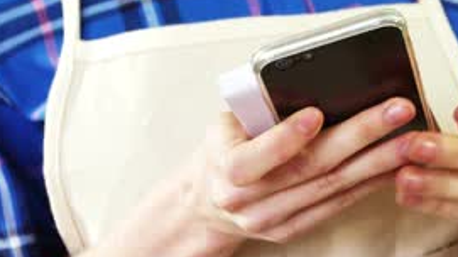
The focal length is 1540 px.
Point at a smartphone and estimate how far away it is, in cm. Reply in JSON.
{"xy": [343, 70], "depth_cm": 70.8}
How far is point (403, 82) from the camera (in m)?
0.722
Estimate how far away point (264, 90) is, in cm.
69.9
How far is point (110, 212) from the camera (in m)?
0.772
